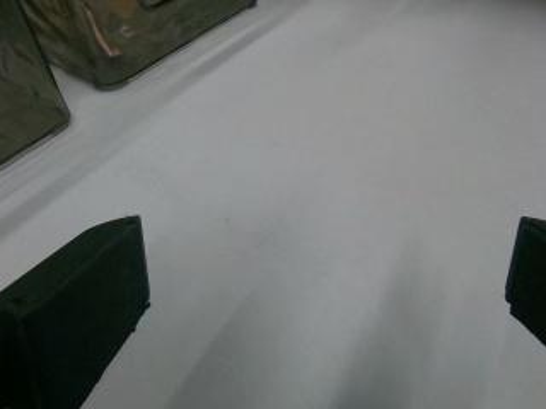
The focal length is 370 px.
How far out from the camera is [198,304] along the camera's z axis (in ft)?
0.431

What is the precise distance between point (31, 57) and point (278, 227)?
12.4 centimetres

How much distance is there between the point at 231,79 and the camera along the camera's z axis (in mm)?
218

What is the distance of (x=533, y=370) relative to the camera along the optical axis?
0.120 metres

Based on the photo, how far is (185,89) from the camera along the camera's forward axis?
8.26 inches

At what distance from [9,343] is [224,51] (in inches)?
8.54

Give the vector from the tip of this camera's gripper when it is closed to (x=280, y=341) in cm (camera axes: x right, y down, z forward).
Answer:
(-1.3, 3.9, 1.1)

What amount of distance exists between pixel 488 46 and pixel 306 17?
13.7cm

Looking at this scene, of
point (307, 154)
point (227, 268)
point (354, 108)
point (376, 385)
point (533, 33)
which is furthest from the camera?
point (533, 33)

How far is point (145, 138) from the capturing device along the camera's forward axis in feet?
0.599

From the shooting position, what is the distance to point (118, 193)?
0.161 metres

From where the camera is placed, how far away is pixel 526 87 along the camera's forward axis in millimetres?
232

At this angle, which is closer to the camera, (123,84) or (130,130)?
(130,130)

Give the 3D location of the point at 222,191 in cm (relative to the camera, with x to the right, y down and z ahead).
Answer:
(-2.2, -0.6, 16.4)

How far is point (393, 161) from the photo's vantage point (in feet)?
0.597

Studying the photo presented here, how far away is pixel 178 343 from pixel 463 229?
0.124 m

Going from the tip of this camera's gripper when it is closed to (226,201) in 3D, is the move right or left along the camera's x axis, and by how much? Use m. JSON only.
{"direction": "left", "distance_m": 0.036}

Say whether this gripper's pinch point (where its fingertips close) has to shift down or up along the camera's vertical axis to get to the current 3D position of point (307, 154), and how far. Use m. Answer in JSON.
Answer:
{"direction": "up", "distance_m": 0.032}

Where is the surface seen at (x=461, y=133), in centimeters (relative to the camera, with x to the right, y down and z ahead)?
(10.4, -3.9, 19.8)

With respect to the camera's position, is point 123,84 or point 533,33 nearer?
point 123,84

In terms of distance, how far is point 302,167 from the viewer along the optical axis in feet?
0.578

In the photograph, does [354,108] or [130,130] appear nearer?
[130,130]

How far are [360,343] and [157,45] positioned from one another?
19.1 centimetres

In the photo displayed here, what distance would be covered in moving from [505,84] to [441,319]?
18.3 centimetres

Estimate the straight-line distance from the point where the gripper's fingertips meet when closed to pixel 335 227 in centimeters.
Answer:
4.3

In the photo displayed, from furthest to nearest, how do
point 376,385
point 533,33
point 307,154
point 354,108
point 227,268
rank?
point 533,33, point 354,108, point 307,154, point 227,268, point 376,385

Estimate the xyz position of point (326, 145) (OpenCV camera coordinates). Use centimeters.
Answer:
(2.7, -3.0, 18.7)
